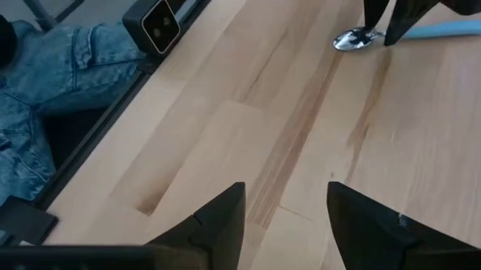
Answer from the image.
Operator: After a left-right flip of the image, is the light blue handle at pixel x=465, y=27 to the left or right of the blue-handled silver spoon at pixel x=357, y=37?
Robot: Left
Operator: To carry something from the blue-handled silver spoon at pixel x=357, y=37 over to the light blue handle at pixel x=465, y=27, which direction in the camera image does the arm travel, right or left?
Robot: Right
